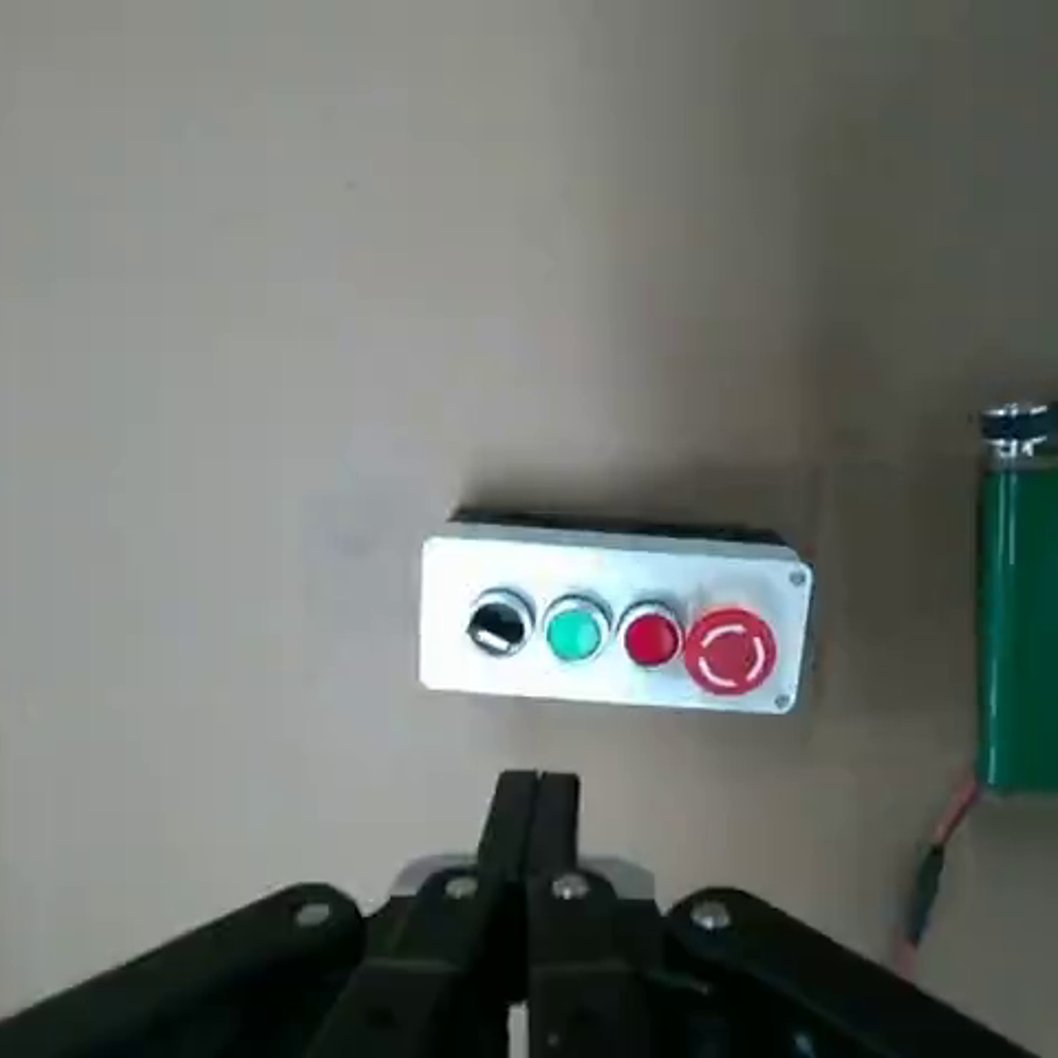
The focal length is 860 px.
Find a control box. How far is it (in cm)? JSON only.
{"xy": [616, 633], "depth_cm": 37.2}
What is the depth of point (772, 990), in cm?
9.1
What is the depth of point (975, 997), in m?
0.49
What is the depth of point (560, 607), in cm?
36.9
